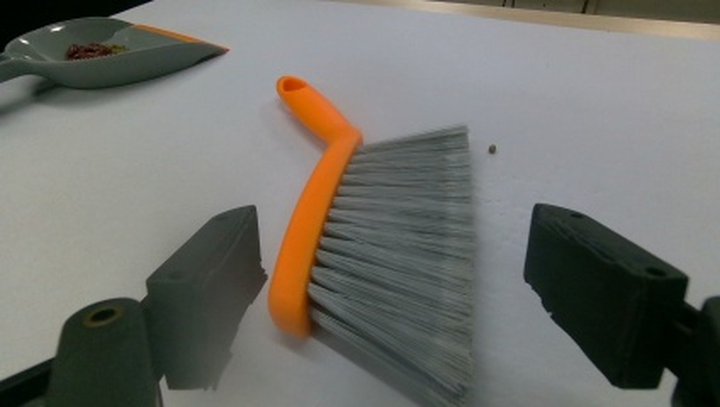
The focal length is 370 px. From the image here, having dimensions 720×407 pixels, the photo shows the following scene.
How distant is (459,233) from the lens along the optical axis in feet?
0.54

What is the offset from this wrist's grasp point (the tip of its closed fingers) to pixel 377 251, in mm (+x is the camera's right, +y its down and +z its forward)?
(-1, 14, 46)

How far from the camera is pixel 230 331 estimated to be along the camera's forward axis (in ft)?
0.25

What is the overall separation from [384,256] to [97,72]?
319 millimetres

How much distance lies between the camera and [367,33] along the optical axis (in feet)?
1.18

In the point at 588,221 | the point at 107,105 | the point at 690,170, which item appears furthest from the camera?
the point at 107,105

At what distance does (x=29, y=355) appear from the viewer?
5.64 inches

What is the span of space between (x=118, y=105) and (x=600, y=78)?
36.9cm

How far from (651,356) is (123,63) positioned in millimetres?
394

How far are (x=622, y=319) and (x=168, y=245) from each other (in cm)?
18.1

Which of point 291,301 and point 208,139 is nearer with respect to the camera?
point 291,301

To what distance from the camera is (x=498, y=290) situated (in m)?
0.15

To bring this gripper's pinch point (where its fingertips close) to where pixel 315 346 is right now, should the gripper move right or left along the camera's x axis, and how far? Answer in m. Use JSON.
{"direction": "left", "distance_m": 0.025}

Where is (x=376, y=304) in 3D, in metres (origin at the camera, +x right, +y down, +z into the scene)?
(0.006, 0.039, 0.142)

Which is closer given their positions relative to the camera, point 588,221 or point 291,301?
point 588,221

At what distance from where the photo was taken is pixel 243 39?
1.260ft

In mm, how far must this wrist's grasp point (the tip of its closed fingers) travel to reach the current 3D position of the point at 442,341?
51

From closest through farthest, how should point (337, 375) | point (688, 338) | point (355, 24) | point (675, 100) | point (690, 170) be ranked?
point (688, 338)
point (337, 375)
point (690, 170)
point (675, 100)
point (355, 24)

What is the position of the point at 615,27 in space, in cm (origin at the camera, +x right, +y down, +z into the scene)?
(24.3, -16.6, 34.7)

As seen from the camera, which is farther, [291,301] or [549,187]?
[549,187]

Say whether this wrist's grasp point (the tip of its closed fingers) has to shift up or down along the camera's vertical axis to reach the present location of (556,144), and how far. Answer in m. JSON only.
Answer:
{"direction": "up", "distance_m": 0.039}

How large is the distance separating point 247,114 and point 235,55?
0.406 ft

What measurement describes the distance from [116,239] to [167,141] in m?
0.09

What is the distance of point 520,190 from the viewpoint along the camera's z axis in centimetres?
18.5

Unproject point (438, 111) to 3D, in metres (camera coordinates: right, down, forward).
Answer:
(0.053, -0.061, 0.246)

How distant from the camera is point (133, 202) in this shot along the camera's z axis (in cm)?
20.6

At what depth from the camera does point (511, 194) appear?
183mm
